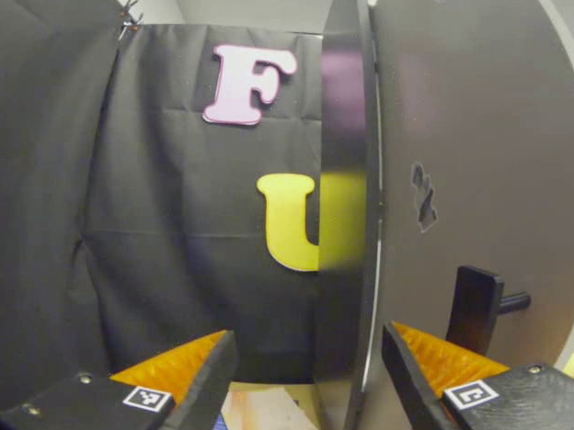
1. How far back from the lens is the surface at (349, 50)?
363 millimetres
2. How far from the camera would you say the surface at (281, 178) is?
859 millimetres
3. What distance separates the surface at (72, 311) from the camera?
569 millimetres
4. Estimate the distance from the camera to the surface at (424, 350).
108 millimetres
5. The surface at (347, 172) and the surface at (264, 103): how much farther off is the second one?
472 millimetres
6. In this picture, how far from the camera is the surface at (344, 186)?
417 millimetres
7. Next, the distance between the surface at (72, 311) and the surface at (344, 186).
739 millimetres
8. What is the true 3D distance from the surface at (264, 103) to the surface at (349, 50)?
548 millimetres
